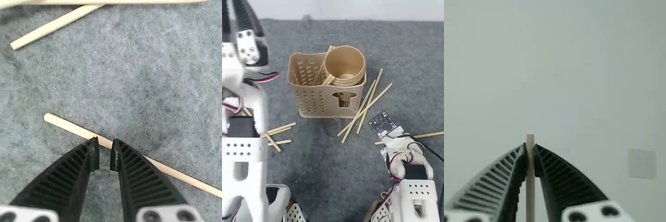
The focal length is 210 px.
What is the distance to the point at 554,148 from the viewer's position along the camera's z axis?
42.1 cm

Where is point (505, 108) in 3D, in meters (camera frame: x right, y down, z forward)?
(-0.101, -0.004, 0.422)

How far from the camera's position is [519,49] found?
44.6 centimetres

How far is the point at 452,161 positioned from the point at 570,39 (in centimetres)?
34.7

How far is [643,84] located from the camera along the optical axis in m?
0.465

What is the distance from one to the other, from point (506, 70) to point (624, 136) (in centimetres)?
28.3

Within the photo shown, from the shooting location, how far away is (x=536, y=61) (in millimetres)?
446

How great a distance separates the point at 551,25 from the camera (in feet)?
1.513

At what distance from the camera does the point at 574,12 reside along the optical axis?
0.472m

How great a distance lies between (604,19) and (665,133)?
11.08 inches

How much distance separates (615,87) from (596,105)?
58 mm

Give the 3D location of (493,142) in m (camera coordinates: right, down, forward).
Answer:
(-0.122, 0.063, 0.409)

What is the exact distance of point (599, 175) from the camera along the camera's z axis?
424mm

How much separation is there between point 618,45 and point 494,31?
27.2 cm

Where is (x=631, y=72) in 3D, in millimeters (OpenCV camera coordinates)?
(168, -86, 466)

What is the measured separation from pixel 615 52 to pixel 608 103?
0.118 meters

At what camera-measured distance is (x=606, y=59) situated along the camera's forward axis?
1.521 ft

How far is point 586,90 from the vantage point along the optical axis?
448 mm
